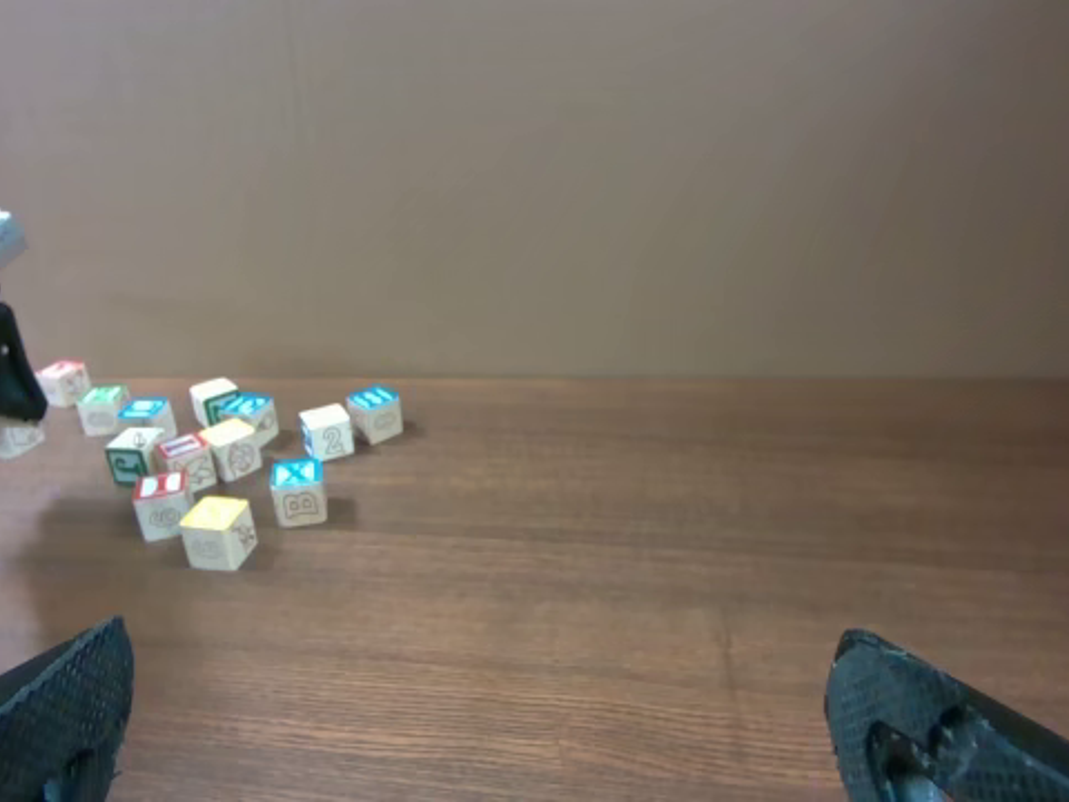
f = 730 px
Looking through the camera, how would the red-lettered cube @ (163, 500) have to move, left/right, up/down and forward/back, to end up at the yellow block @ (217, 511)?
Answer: Right 1.6 inches, down 0.1 inches and back 0.9 inches.
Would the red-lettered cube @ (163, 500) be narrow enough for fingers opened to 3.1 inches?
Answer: Yes.
